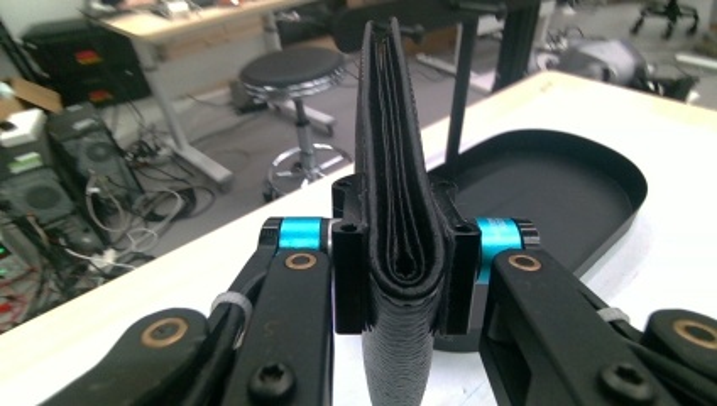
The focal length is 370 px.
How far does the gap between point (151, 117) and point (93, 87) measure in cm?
47.8

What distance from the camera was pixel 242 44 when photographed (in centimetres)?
161.7

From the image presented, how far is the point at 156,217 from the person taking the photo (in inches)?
53.55

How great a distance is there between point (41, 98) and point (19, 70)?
0.379m

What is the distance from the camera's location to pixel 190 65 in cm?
152.6

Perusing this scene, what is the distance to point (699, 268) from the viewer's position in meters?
0.288

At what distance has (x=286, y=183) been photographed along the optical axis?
1360mm

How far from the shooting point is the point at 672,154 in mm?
404

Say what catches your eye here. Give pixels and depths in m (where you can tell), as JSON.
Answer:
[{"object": "tray", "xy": [548, 195], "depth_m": 0.368}, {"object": "wallet", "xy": [398, 212]}]

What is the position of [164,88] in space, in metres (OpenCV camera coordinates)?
(-0.792, -0.467, 1.492)

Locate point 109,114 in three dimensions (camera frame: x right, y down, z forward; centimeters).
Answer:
(-141.1, -50.3, 205.9)

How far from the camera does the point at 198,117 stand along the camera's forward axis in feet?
6.600

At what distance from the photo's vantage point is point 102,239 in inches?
48.94

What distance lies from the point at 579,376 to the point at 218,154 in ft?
5.892

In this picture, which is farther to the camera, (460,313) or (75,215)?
(75,215)

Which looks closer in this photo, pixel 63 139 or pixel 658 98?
pixel 658 98

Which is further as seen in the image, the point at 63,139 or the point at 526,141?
the point at 63,139

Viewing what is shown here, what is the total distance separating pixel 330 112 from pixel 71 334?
1823mm
